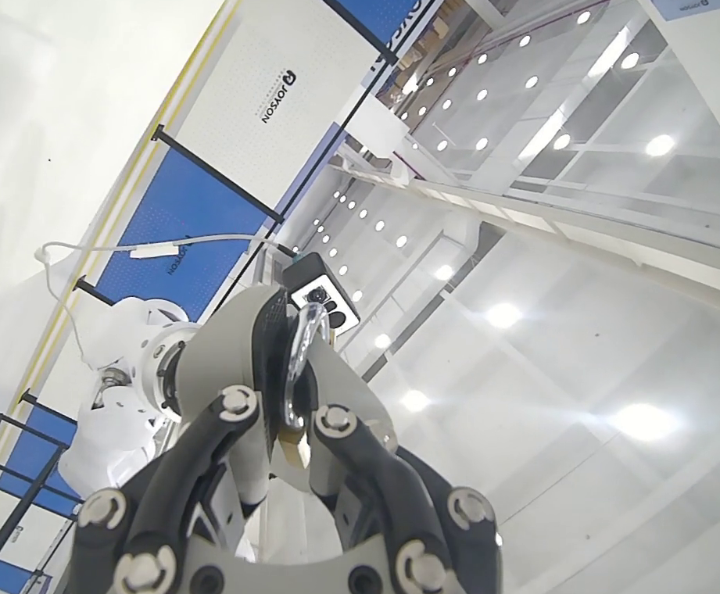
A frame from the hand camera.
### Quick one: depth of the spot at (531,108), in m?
10.189 m

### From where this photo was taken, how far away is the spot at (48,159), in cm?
32.8 cm

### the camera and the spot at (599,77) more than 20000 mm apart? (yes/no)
No

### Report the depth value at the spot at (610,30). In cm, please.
912.8 cm

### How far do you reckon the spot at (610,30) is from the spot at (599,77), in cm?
111.5 cm

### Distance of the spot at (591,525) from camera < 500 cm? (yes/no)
No

